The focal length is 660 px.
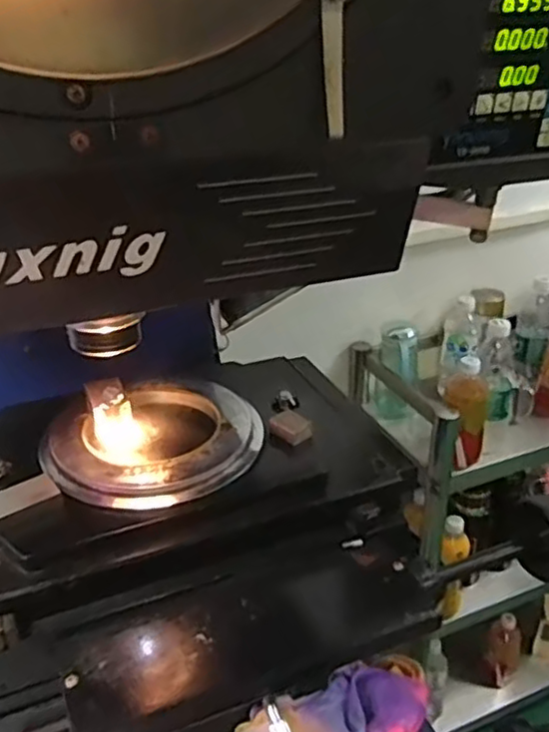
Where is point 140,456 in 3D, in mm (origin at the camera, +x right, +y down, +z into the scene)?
(-95, 63, 463)

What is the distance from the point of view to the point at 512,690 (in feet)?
4.753

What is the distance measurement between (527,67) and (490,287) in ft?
2.310

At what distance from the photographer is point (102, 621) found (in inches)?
15.84

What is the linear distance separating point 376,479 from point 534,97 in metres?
0.367

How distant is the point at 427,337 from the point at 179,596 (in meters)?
0.980

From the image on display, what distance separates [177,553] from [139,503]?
4.1cm

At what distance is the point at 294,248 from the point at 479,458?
0.853 metres

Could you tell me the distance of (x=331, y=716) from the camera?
0.467 m

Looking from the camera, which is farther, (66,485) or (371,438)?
(371,438)

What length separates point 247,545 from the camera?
45.0 centimetres

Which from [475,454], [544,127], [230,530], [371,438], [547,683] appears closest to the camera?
[230,530]

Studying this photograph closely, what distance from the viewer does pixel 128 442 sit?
46.9 cm

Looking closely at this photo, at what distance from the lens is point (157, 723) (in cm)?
36.8

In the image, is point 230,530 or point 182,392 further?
point 182,392

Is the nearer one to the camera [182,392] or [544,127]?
[182,392]

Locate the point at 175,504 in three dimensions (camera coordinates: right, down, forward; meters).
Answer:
(-0.065, 0.090, 0.433)

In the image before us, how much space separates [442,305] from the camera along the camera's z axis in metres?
1.279

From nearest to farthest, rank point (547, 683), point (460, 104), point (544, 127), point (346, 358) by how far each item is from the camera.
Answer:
point (460, 104) → point (544, 127) → point (346, 358) → point (547, 683)

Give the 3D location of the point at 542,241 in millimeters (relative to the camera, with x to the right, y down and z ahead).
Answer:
(618, -288, 1542)

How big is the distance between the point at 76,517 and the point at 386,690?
0.252m

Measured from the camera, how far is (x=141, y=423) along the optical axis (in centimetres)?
48.2

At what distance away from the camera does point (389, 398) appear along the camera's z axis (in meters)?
1.222
